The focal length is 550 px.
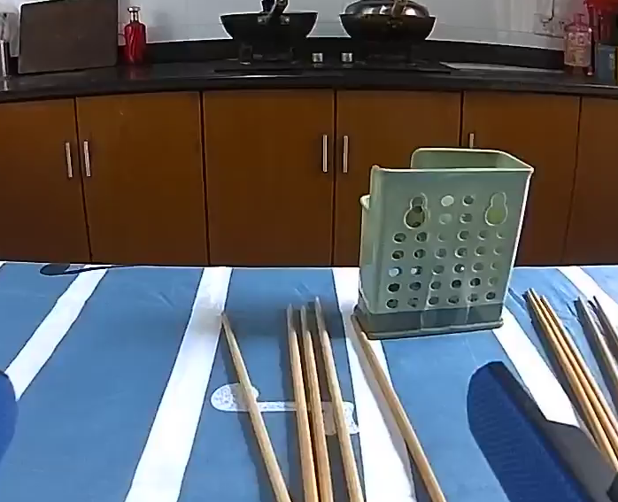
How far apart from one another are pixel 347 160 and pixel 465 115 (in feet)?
1.23

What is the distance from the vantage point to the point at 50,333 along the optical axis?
421mm

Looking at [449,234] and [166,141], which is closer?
[449,234]

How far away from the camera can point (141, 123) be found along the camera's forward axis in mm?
1476

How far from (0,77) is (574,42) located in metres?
2.29

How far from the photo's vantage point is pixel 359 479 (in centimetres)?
29.4

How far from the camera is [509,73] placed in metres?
1.76

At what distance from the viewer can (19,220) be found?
1565mm

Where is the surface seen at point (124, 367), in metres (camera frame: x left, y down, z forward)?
(0.137, 0.089, 0.387)

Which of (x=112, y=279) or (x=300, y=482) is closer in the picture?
(x=300, y=482)

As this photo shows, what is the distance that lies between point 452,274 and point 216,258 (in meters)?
1.28

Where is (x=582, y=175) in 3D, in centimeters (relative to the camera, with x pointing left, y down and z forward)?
(-89.2, -23.0, 159.9)

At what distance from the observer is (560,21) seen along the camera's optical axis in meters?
1.95

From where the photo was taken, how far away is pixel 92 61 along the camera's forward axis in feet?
6.06

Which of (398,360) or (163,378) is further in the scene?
(398,360)

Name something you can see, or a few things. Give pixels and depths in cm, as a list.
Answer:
- green perforated utensil holder [438, 254]: 42.3 cm

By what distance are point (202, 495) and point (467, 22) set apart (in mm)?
2072

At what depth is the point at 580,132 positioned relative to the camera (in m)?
1.55
